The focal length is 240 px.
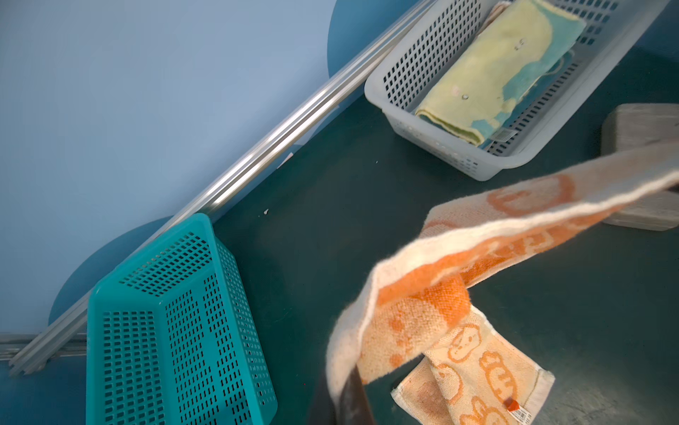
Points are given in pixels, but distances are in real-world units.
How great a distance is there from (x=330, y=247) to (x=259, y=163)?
0.649 ft

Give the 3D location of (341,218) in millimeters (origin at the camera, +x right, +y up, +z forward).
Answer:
(12, 20, 433)

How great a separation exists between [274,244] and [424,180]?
0.964 ft

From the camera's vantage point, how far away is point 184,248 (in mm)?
425

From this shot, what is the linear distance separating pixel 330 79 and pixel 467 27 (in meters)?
0.269

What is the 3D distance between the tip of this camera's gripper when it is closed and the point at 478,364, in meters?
0.300

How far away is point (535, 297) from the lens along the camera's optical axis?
31.8 centimetres

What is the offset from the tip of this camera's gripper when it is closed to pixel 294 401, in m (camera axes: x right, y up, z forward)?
(-0.061, -0.188, 0.265)

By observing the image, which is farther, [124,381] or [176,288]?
[176,288]

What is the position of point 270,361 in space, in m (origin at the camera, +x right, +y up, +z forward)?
(-0.106, -0.197, 0.389)

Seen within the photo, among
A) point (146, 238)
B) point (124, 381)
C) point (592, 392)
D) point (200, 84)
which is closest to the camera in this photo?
point (592, 392)

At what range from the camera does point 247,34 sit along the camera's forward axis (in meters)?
0.339

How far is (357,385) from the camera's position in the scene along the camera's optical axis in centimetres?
7.3

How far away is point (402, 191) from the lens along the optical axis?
417 mm

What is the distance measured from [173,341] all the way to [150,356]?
0.037 meters

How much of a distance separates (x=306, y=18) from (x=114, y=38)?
0.250 meters

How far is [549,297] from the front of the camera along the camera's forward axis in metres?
0.314

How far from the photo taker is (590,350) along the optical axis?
11.25 inches

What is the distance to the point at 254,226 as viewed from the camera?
483 mm

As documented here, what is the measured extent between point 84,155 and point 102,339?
0.882 ft

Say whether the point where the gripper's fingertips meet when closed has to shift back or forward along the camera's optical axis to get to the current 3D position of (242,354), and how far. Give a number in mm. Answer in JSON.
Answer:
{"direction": "forward", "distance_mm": 203}

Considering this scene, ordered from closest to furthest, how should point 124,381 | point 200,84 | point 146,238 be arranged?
1. point 200,84
2. point 124,381
3. point 146,238

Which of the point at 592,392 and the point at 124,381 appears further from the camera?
the point at 124,381

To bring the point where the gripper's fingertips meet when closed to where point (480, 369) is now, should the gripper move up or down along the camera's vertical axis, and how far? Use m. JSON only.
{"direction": "down", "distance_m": 0.113}

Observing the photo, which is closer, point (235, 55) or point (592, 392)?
point (592, 392)

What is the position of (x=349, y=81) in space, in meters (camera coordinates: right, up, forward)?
(0.026, 0.258, 0.440)

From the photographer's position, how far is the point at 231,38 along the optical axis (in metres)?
0.331
